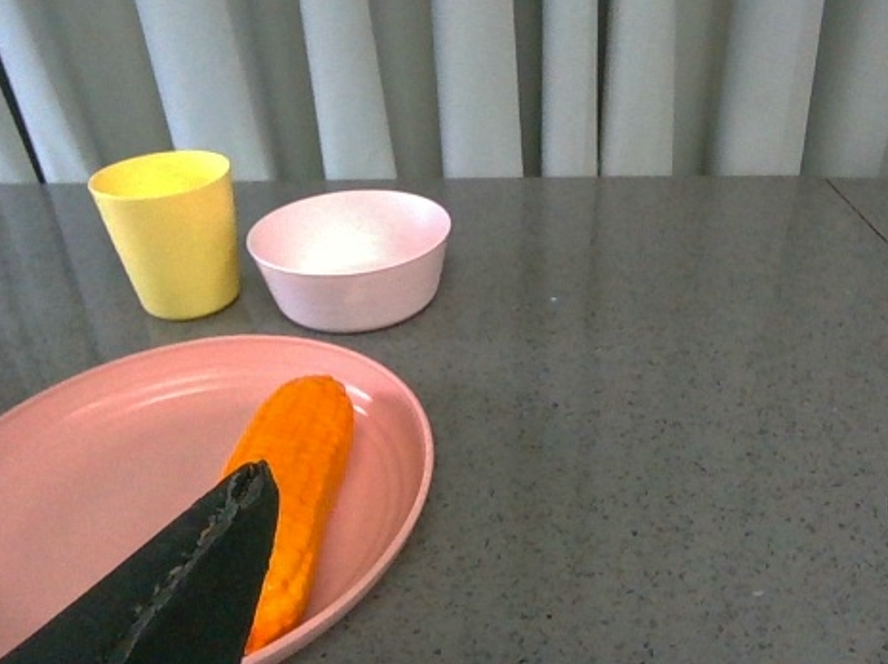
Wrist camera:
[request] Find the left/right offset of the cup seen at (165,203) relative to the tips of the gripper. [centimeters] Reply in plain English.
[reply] Lining my fingers up with the cup seen at (165,203) takes a sideways move of 18.7 cm left.
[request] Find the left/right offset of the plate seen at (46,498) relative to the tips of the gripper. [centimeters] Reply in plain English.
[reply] Lining my fingers up with the plate seen at (46,498) takes a sideways move of 19.8 cm left.
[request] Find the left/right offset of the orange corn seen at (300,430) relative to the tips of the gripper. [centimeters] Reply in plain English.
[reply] Lining my fingers up with the orange corn seen at (300,430) takes a sideways move of 8.8 cm left.
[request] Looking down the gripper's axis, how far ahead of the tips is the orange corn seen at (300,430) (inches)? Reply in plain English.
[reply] The remaining forward travel before the fingers are even with the orange corn seen at (300,430) is 6.4 in.
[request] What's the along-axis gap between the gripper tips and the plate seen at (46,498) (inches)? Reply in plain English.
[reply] The forward distance from the fingertips along the gripper's axis to the plate seen at (46,498) is 6.2 in.
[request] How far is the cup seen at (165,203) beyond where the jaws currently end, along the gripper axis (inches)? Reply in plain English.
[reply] Moving straight along its axis, the tool tip reaches the level of the cup seen at (165,203) after 11.8 in.
